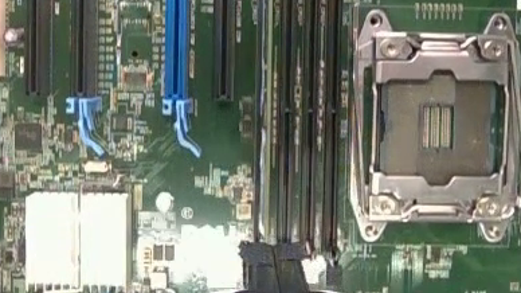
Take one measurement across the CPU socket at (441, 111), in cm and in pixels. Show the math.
Physical size ≈ 8.3 cm
Edges: (441, 34), (441, 222)
Size in the image = 222 - 34 = 188 px
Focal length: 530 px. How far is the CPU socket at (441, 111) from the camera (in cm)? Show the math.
Distance from the camera = focal length · physical size / size in the image = 530 · 8.3 / 188 = 23.4 cm
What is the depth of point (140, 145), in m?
0.235
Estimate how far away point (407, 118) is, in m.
0.232
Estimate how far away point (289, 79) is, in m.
0.233
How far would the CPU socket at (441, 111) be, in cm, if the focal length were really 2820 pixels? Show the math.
Distance from the camera = focal length · physical size / size in the image = 2820 · 8.3 / 188 = 124.5 cm
